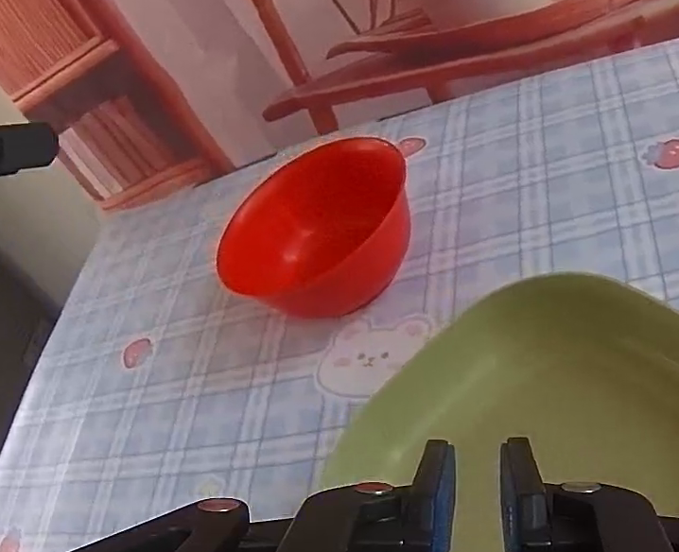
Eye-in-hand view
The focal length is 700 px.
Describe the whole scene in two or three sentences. A red bowl and a green dish sit on a blue and white checked cloth decorated with a cartoon bear and strawberries. Dark gripper fingers reach in from the bottom edge. Behind the table is a reddish illustrated backdrop showing shelves of books and wooden furniture.
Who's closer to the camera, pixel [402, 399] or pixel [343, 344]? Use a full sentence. Pixel [402, 399] and pixel [343, 344] differ in depth, and the closer of them is pixel [402, 399].
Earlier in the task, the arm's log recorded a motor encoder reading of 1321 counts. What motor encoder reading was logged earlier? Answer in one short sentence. The logged encoder reading was 1321 counts.
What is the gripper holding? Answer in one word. Nothing
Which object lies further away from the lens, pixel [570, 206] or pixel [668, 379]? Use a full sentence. For pixel [570, 206] versus pixel [668, 379], the deeper object is pixel [570, 206].
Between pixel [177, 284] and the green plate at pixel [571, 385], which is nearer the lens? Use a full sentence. Out of the green plate at pixel [571, 385] and pixel [177, 284], closest to the camera is the green plate at pixel [571, 385].
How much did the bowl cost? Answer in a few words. Can't tell from the photo
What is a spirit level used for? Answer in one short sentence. It is used to check whether a surface is perfectly horizontal or vertical.
